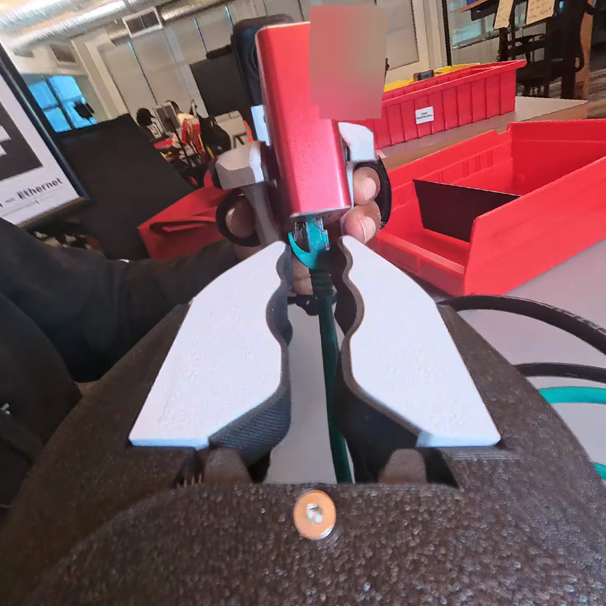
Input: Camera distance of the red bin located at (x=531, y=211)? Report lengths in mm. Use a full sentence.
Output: Looking through the camera, the red bin located at (x=531, y=211) is about 297 millimetres away.
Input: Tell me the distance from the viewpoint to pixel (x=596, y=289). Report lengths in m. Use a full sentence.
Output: Measured from the camera, pixel (x=596, y=289) is 0.32 metres away.
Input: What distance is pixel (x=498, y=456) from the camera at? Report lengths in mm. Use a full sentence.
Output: The camera sees pixel (x=498, y=456) at a depth of 63 millimetres.
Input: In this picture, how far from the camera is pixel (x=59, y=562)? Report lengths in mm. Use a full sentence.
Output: Along the camera's viewing axis, pixel (x=59, y=562) is 52 millimetres out.
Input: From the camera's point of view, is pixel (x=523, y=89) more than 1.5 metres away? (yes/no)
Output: Yes.
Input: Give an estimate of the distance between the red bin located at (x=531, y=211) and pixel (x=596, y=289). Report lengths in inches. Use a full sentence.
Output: The actual distance between the red bin located at (x=531, y=211) and pixel (x=596, y=289) is close to 4 inches.
